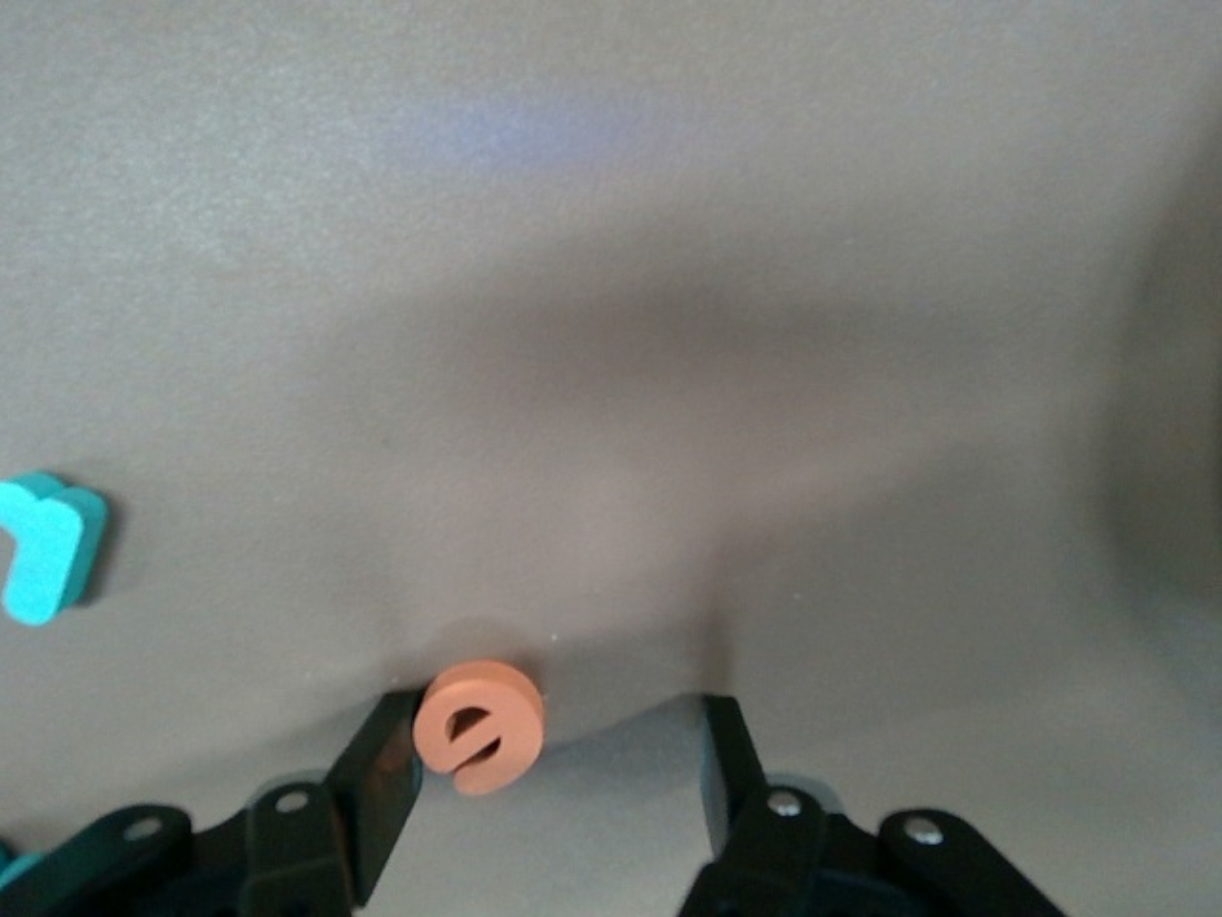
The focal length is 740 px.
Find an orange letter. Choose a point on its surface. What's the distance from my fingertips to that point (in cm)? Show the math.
Where the fingertips would meet: pixel (566, 730), depth ≈ 16.4 cm
Orange letter: pixel (480, 723), depth ≈ 14.3 cm
Forward = object depth − fingertip depth = 14.3 − 16.4 = -2.1 cm
Right of the fingertips ≈ -1.5 cm
Down from the fingertips ≈ -0.9 cm
Distance = √(forward² + right² + down²) = √((-2.1)² + (-1.5)² + (-0.9)²) = 2.7 cm
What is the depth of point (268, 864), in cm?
9.8
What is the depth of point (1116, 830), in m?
0.172
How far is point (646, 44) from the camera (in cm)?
12.1
